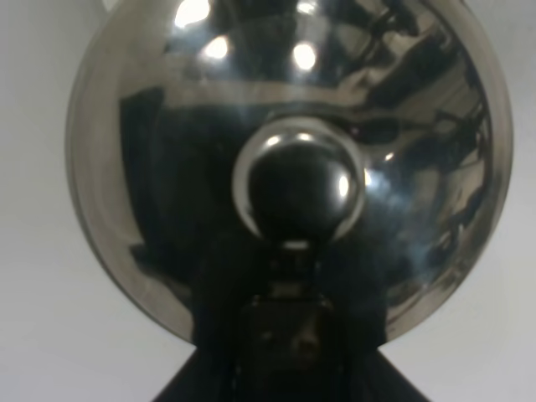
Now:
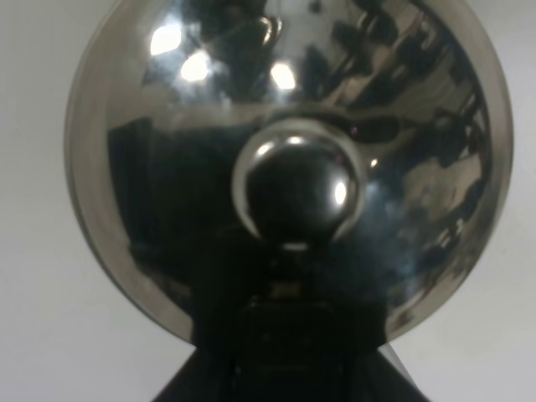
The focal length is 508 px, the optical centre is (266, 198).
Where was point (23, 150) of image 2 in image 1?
out of view
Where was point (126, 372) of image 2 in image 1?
out of view
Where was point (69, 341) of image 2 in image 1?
out of view
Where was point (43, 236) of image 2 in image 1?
out of view
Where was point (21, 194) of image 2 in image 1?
out of view
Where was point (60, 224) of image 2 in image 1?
out of view
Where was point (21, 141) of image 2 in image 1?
out of view
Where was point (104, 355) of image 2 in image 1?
out of view
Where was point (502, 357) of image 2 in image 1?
out of view
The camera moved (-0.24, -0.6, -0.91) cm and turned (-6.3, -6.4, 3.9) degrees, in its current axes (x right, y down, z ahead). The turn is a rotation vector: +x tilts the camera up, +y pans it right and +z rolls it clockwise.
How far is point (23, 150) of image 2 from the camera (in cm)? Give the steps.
In image 1: out of view, so can't triangulate
Depth ≈ 26.3 cm
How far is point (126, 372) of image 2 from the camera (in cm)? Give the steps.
In image 1: out of view, so can't triangulate
Depth ≈ 30.5 cm
